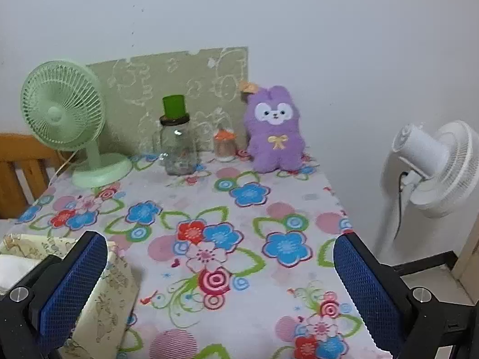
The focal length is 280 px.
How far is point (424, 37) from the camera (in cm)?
62.6
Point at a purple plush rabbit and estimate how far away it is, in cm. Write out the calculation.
Pixel: (274, 129)
Opposite edges: (245, 129), (299, 125)
Apparent size = sqrt((299 - 245)**2 + (129 - 125)**2) = 54 px
Physical size ~ 13.0 cm
Depth = focal length * physical size / apparent size = 280 * 13.0 / 54 = 67.4 cm
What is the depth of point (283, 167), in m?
0.642
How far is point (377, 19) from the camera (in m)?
0.624
